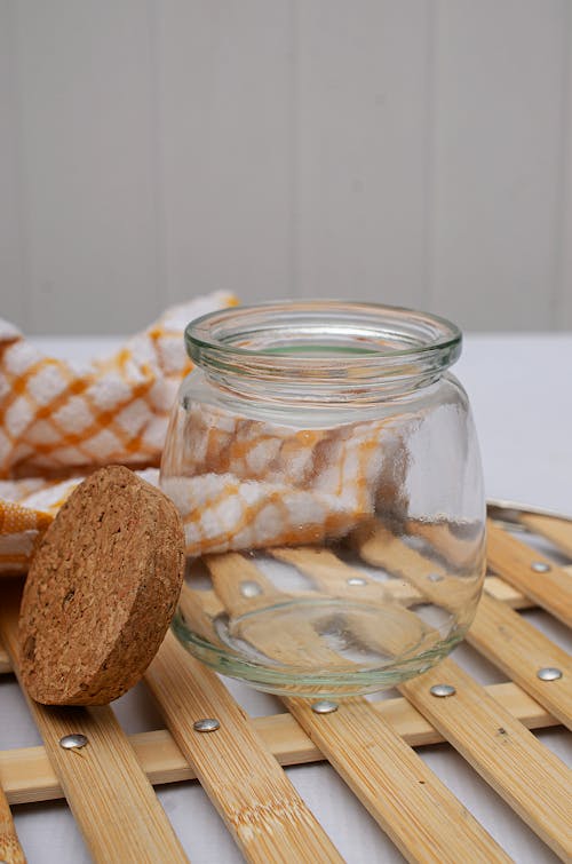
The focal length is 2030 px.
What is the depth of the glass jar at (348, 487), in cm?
55.8
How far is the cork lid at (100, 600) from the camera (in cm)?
51.9
